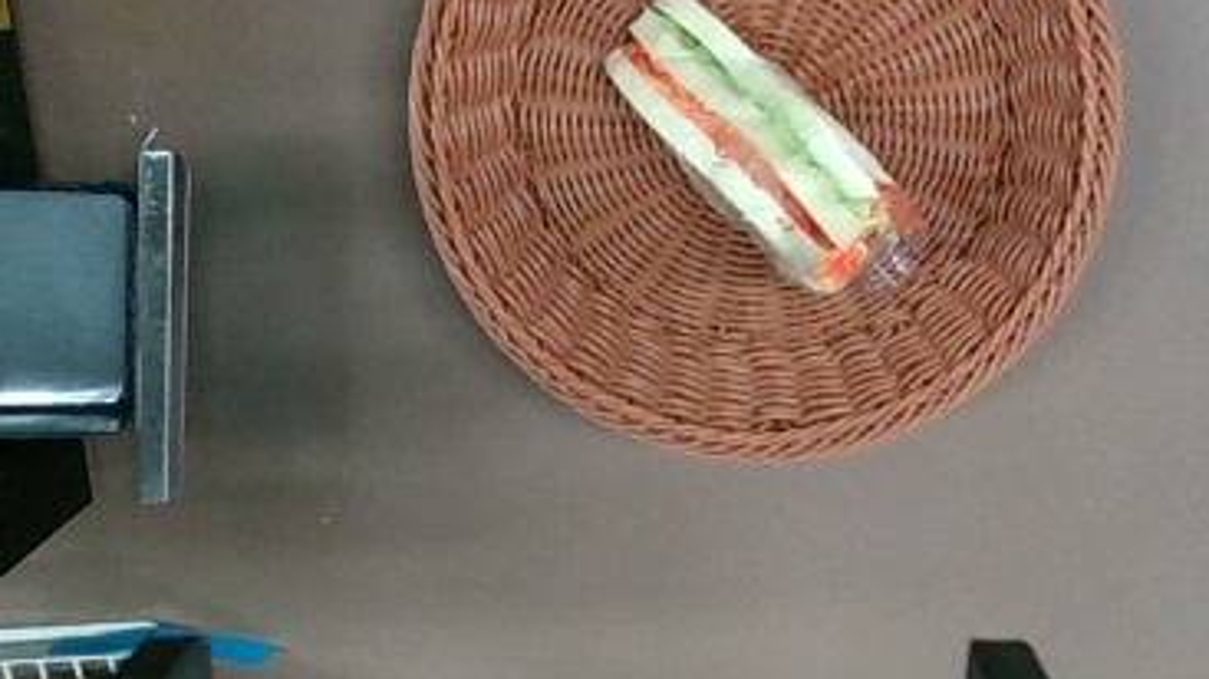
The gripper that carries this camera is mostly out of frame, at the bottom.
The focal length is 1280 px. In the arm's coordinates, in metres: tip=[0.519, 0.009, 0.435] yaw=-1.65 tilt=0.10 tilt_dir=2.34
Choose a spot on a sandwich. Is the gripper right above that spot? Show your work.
Sandwich: pixel (759, 143)
Where the gripper would land: (714, 177)
Error right in the image ≈ 0.017 m
Error up in the image ≈ 0.012 m
Image right, in the arm's axes = (cos(yaw), sin(yaw)) = (cos(-1.65), sin(-1.65)) = (-0.079, -0.997)
Image up, in the arm's axes = (-sin(yaw), cos(yaw)) = (0.997, -0.079)
Move = error right × image right + error up × image up = 0.017 × (-0.079, -0.997) + 0.012 × (0.997, -0.079) = (0.011, -0.018) m
Target = tip + move = (0.519, 0.009) + (0.011, -0.018) = (0.530, -0.009) m
Distance to move = √(0.011² + (-0.018)²) = 0.021 m
Lined up (within 0.02 m)? 0.021 ≥ 0.02, so no
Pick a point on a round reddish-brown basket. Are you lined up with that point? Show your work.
Round reddish-brown basket: pixel (588, 301)
Where the gripper would land: (714, 177)
Error right in the image ≈ -0.061 m
Error up in the image ≈ -0.072 m
Image right, in the arm's axes = (cos(yaw), sin(yaw)) = (cos(-1.65), sin(-1.65)) = (-0.079, -0.997)
Image up, in the arm's axes = (-sin(yaw), cos(yaw)) = (0.997, -0.079)
Move = error right × image right + error up × image up = -0.061 × (-0.079, -0.997) + (-0.072) × (0.997, -0.079) = (-0.067, 0.067) m
Target = tip + move = (0.519, 0.009) + (-0.067, 0.067) = (0.452, 0.076) m
Distance to move = √((-0.067)² + 0.067²) = 0.095 m
Lined up (within 0.02 m)? 0.095 ≥ 0.02, so no
